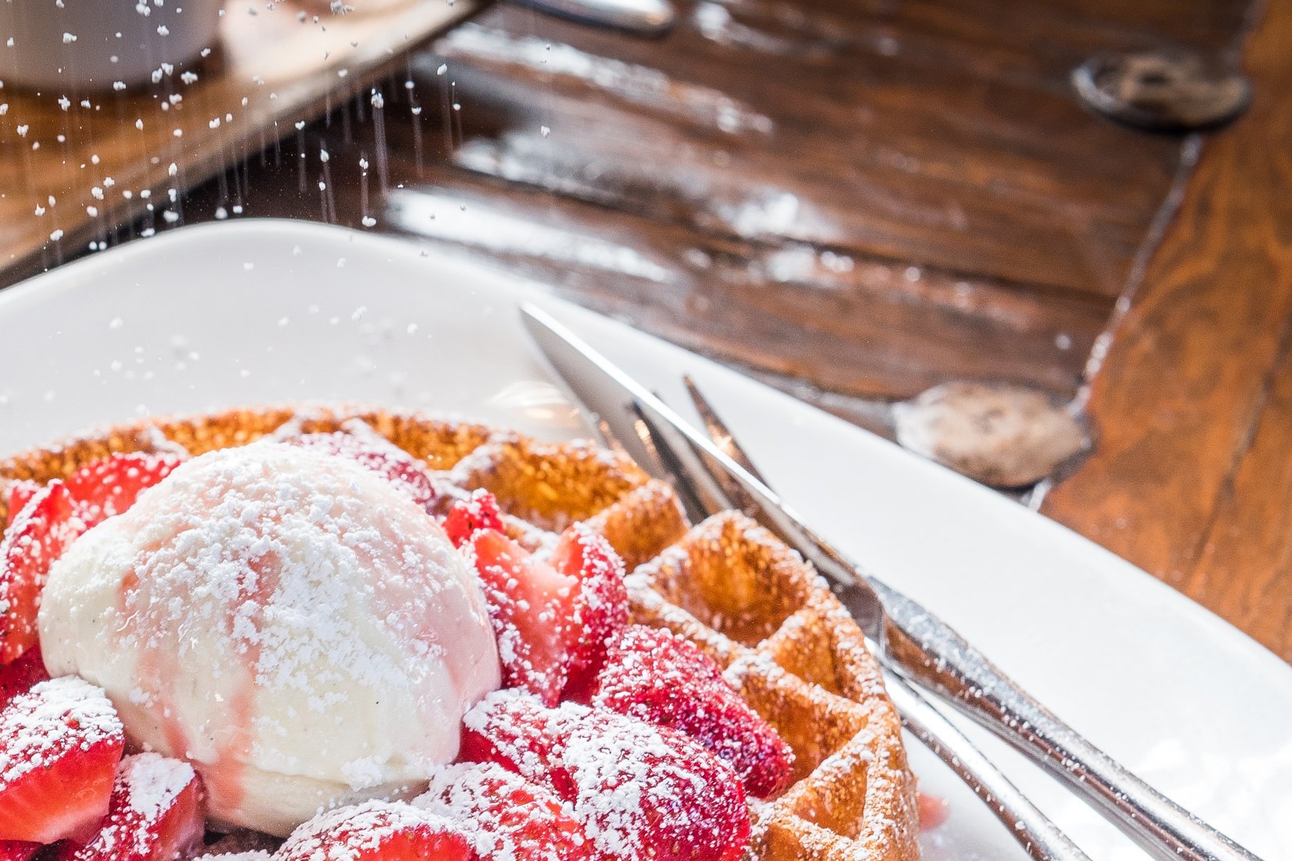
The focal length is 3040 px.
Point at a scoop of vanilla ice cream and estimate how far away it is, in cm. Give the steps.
Position in the image: (276, 631)
Edge pixels: (56, 570), (492, 687)
Size in pixels = sqrt((492 - 56)**2 + (687 - 570)**2) = 451 px
Physical size ~ 6.9 cm
Distance from the camera = focal length * physical size / size in pixels = 3040 * 6.9 / 451 = 46.5 cm
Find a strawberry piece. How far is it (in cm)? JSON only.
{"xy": [47, 546], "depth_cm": 49.5}
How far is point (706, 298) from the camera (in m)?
0.696
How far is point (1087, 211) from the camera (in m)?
0.734
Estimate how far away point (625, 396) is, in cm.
59.6
